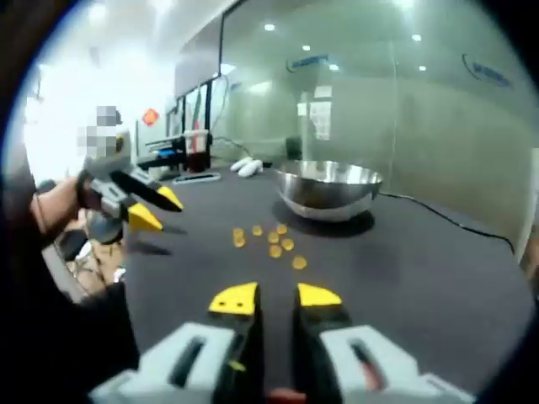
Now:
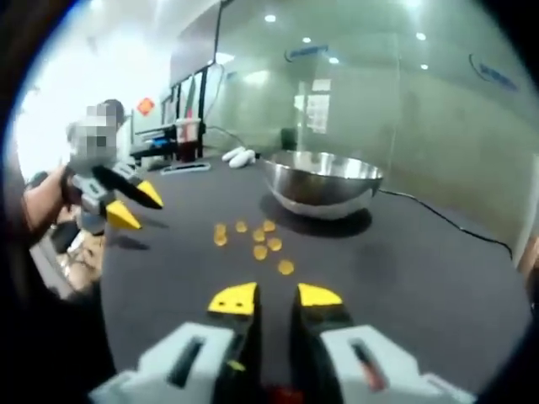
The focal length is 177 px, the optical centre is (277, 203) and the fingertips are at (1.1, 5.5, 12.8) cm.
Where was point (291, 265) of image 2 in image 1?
[304, 261]
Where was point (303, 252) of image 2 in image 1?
[313, 251]
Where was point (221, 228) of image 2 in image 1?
[239, 232]
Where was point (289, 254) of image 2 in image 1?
[300, 253]
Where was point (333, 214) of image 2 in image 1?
[338, 216]
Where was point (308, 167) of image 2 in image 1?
[314, 176]
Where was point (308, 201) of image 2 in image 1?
[316, 206]
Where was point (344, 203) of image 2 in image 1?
[347, 206]
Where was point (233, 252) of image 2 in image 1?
[251, 252]
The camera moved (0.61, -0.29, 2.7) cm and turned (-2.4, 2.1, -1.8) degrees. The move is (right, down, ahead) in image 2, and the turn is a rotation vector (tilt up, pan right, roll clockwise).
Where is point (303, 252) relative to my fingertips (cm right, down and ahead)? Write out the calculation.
In image 1: (313, 251)
Lens distortion: small
Without the rotation = (313, 251) rotated by (2.4, -2.1, 1.8) degrees = (305, 244)
Shift in y = 244 - 252 = -8 px, too small to triangulate
Depth by eye ≈ 20.5 cm
Right of the camera ≈ 3.2 cm
Down from the camera ≈ 5.8 cm
From the fingertips = (right, down, depth) - fingertips = (3.2, 5.8, 20.5) - (1.1, 5.5, 12.8) = (2.1, 0.3, 7.7) cm
Between the fingers? no
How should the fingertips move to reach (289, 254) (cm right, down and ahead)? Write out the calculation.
In image 1: (300, 253)
Lens distortion: small
Without the rotation = (300, 253) rotated by (2.4, -2.1, 1.8) degrees = (292, 245)
Shift in y = 245 - 254 = -9 px, too small to triangulate
Depth by eye ≈ 19.9 cm
Right of the camera ≈ 1.4 cm
Down from the camera ≈ 5.9 cm
From the fingertips = (right, down, depth) - fingertips = (1.4, 5.9, 19.9) - (1.1, 5.5, 12.8) = (0.3, 0.4, 7.1) cm
Between the fingers? no
